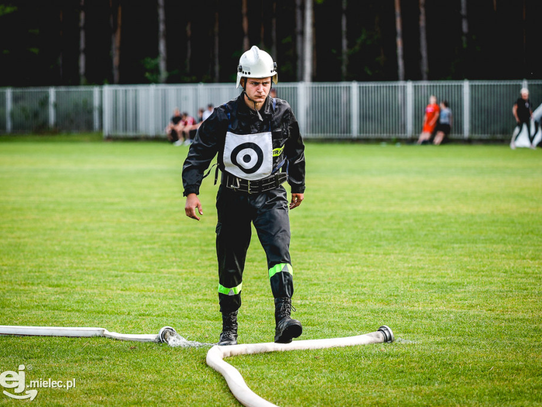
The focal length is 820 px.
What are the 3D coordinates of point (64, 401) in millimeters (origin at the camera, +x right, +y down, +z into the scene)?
(-1107, 1060, 4390)

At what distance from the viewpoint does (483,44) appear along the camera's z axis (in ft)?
154

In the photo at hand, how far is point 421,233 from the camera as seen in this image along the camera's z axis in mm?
10676

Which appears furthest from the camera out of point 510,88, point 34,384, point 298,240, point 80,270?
point 510,88

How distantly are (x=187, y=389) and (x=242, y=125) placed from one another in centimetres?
186

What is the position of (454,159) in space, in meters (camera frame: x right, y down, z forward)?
(5.83, -1.41, 25.93)

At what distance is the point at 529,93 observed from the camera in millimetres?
34924

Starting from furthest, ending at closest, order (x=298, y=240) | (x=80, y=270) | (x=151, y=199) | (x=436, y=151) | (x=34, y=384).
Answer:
(x=436, y=151) > (x=151, y=199) > (x=298, y=240) > (x=80, y=270) > (x=34, y=384)

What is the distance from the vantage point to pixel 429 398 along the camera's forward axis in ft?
14.2

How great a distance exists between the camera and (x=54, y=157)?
28.3m

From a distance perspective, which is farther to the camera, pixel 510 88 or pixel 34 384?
pixel 510 88

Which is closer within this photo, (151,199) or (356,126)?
(151,199)

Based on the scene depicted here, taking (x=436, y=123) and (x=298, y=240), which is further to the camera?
(x=436, y=123)

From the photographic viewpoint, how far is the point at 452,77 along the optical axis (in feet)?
149

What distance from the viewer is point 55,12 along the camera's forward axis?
64.9 metres

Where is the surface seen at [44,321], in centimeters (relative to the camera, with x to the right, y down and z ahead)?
(-174, 91, 628)

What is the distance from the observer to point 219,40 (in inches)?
2694

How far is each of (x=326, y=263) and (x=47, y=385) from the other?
4.48 metres

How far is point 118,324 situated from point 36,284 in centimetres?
184

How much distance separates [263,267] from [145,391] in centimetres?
413

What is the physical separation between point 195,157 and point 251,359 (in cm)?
142

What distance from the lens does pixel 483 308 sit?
21.5ft

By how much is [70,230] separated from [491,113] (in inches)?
1089
